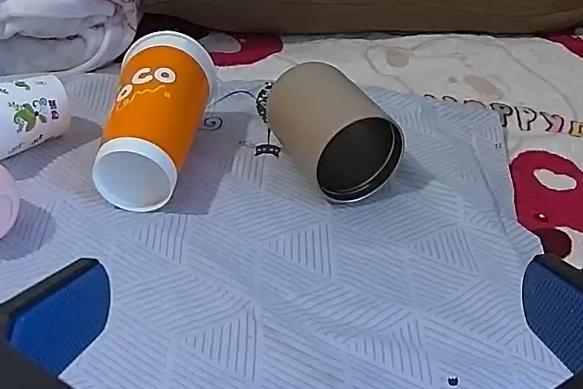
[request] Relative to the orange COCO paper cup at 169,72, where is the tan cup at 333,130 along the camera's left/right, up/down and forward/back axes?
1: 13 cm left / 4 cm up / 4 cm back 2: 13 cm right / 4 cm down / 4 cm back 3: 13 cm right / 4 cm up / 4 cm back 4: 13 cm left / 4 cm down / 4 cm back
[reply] 2
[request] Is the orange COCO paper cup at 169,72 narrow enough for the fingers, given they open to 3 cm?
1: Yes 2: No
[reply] 2
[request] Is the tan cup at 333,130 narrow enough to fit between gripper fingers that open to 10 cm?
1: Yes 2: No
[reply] 1
